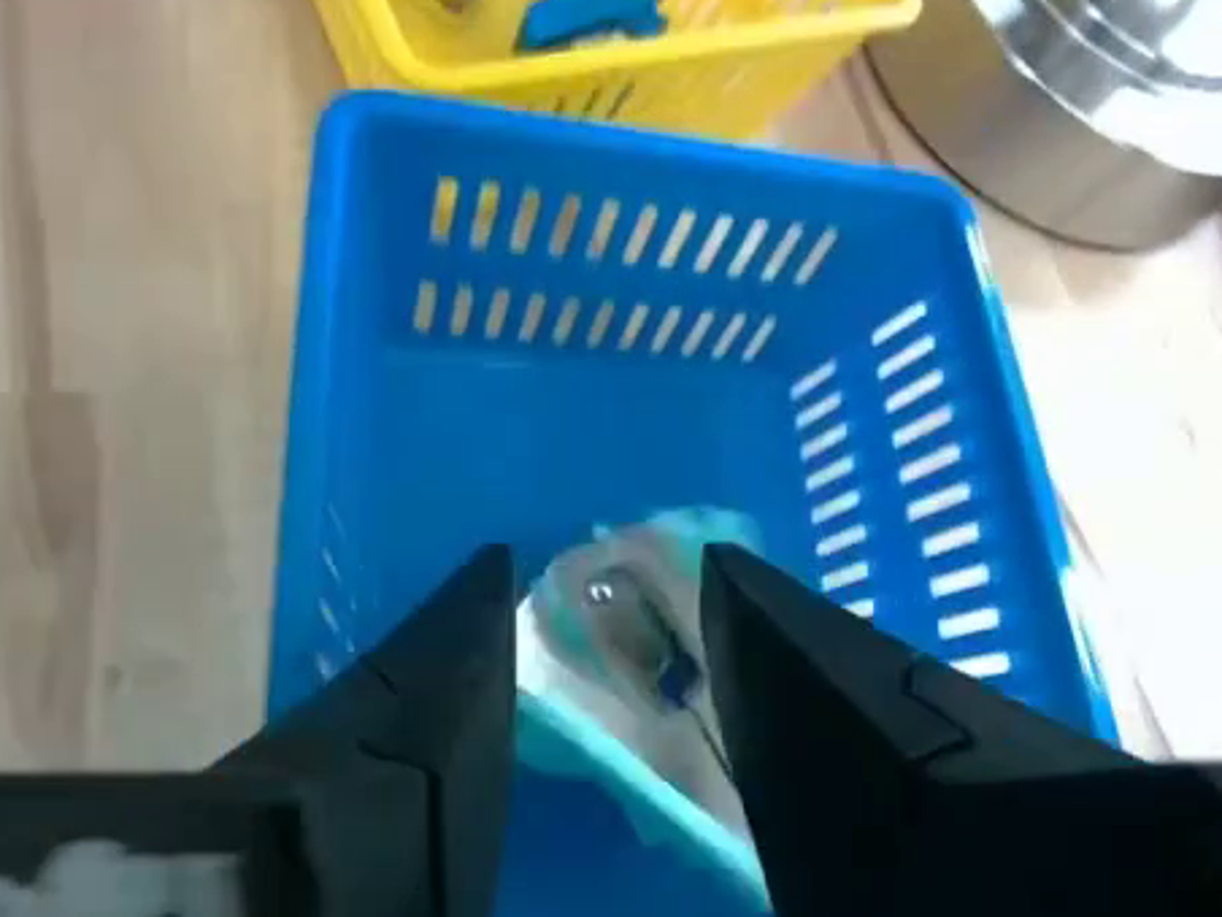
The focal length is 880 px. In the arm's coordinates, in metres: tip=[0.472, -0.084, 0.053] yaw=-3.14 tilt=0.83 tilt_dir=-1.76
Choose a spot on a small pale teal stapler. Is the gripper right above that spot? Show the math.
Small pale teal stapler: at (609, 623)
Where the gripper would land: (569, 649)
Gap right in the picture ≈ 0.007 m
Gap up in the picture ≈ 0.005 m
Picture right, in the arm's axes = (cos(yaw), sin(yaw)) = (cos(-3.14), sin(-3.14)) = (-1.000, -0.002)
Picture up, in the arm's axes = (-sin(yaw), cos(yaw)) = (0.002, -1.000)
Move = gap right × picture right + gap up × picture up = 0.007 × (-1.000, -0.002) + 0.005 × (0.002, -1.000) = (-0.007, -0.005) m
New position = tip + move = (0.472, -0.084) + (-0.007, -0.005) = (0.465, -0.089) m
Distance to move = √((-0.007)² + (-0.005)²) = 0.009 m
Lined up (within 0.02 m)? 0.009 < 0.02, so yes
